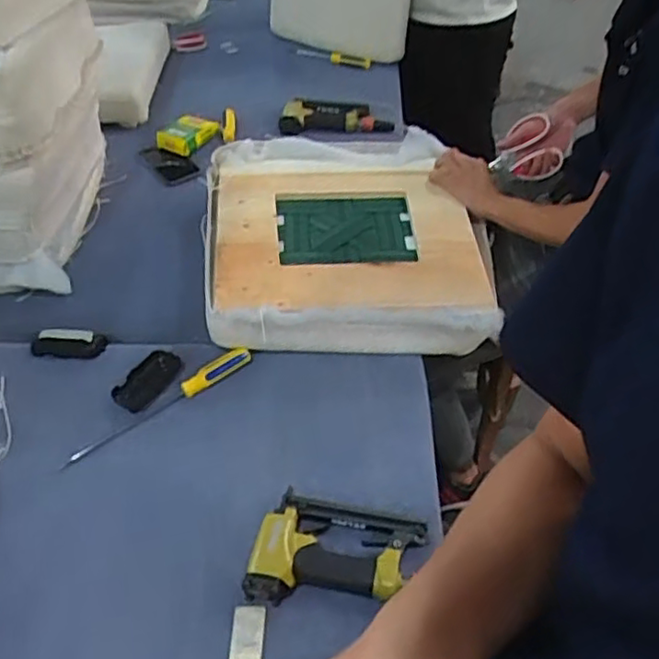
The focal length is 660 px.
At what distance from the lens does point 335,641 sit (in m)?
0.720

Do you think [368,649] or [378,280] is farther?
[378,280]

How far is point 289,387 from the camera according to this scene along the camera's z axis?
99.5cm

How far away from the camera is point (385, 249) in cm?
110.9

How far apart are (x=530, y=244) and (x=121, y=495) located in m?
0.775

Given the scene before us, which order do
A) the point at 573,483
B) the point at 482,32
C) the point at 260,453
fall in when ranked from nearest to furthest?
the point at 573,483, the point at 260,453, the point at 482,32

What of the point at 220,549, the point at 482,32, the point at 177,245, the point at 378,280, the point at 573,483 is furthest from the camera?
the point at 482,32

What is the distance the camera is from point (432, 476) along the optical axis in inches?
33.50

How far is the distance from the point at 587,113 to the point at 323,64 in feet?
3.093

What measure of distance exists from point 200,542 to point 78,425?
0.836ft

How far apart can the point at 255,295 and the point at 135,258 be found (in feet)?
1.204

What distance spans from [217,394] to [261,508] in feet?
0.654

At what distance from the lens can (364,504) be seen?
0.830 m

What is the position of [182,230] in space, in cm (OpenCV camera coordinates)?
(-29.3, -19.8, 131.7)

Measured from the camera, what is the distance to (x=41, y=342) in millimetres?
1051

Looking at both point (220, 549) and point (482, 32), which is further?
point (482, 32)

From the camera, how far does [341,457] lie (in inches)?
35.23

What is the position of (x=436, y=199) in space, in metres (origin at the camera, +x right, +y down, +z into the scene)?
(0.200, -0.243, 1.229)

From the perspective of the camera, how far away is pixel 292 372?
1.014m

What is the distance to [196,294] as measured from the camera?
4.073ft

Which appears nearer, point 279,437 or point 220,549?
point 220,549

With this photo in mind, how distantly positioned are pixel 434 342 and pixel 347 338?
0.451 feet

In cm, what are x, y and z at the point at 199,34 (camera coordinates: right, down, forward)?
(-41.5, -93.9, 209.8)
